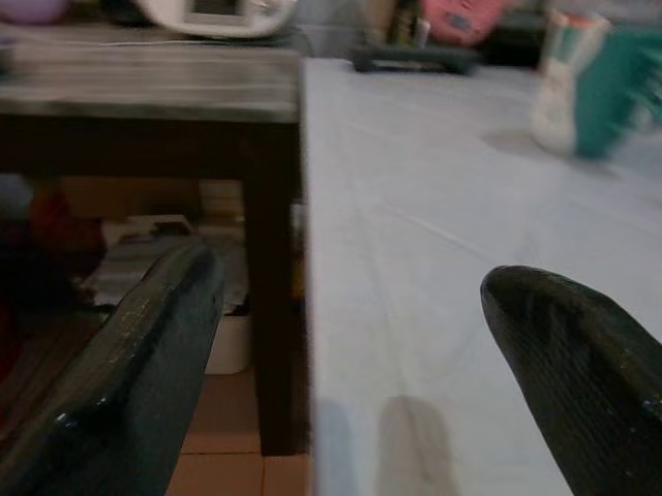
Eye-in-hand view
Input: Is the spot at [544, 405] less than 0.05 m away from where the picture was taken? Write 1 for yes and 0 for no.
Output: 0
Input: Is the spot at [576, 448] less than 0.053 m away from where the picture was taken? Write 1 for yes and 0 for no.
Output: 0
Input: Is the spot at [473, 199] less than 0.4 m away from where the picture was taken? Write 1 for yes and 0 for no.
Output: 1
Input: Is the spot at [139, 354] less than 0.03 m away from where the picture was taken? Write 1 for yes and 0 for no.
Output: 0
